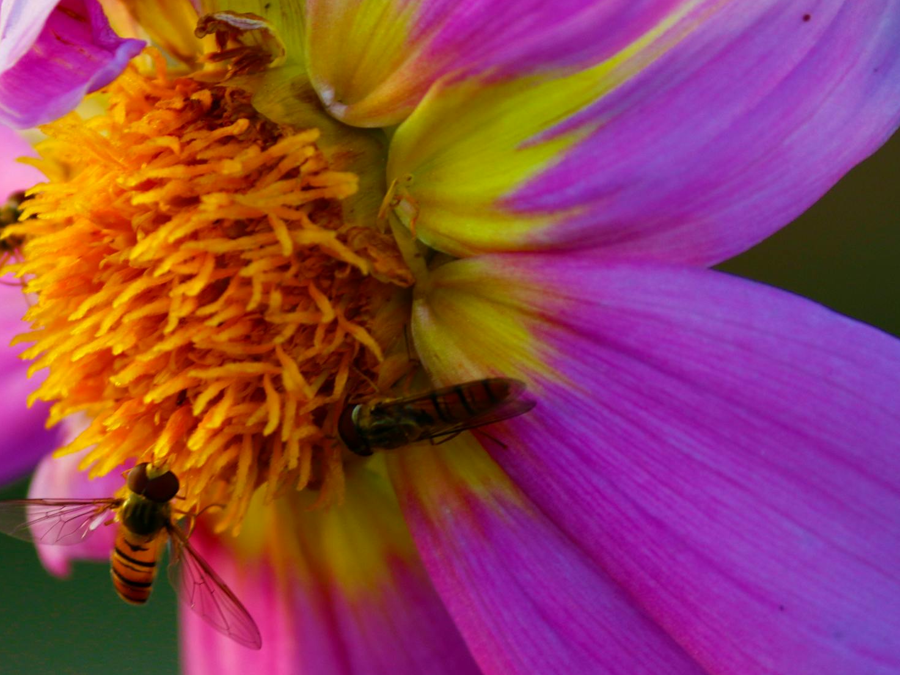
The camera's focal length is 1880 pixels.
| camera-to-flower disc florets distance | 3.8 inches |
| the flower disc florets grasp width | 0.9 inches |
